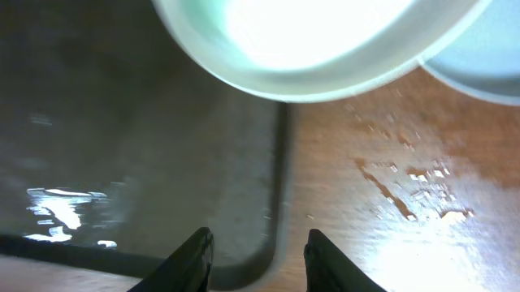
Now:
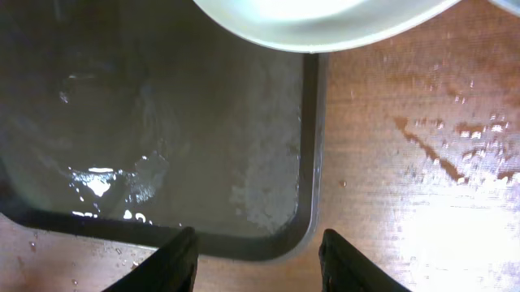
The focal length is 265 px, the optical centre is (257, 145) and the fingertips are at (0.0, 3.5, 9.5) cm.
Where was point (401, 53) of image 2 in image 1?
[361, 105]
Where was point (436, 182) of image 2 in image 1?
[390, 218]
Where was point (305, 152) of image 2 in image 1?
[274, 185]
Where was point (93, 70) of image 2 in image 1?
[74, 96]
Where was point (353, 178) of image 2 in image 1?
[317, 211]
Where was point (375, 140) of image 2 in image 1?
[338, 178]
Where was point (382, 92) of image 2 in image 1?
[344, 136]
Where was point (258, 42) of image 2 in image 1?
[237, 86]
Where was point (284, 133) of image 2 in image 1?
[257, 168]
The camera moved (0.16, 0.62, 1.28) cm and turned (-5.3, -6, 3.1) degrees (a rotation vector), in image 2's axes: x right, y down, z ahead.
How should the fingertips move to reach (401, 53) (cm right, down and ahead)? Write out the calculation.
In image 1: (361, 105)
Lens distortion: small
Corrected for the turn = (361, 105) rotated by (5.3, 6, -3.1) degrees = (394, 70)
Shift in y = 70 - 53 = 17 px
Pixels from centre = 70 - 145 = -75 px
Depth = (focal length * move down - pixels from centre * move ahead) / shift = (265 * 0.62 - (-75) * 1.28) / 17 = (164.3 - (-96)) / 17 = 260.3 / 17 = 15.3 cm
Right of the camera = (x - centre x) * depth / focal length = (401 - 257) * 15.3 / 265 = 8.3 cm
Down from the camera = (y - centre y) * depth / focal length = (53 - 145) * 15.3 / 265 = -5.3 cm
From the fingertips = (right, down, depth) - fingertips = (8.3, -5.3, 15.3) - (0.0, 3.5, 9.5) = (8.3, -8.8, 5.8) cm
Is that point where the fingertips would close? no
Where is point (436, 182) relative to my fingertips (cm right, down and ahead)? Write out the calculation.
In image 1: (390, 218)
Lens distortion: small
Corrected for the turn = (390, 218) rotated by (5.3, 6, -3.1) degrees = (427, 188)
Shift in x = 427 - 436 = -9 px, too small to triangulate
Depth by eye ≈ 16.6 cm
Right of the camera ≈ 11.4 cm
Down from the camera ≈ 2.4 cm
From the fingertips = (right, down, depth) - fingertips = (11.4, 2.4, 16.6) - (0.0, 3.5, 9.5) = (11.4, -1.1, 7.1) cm
Is that point where the fingertips would close? no
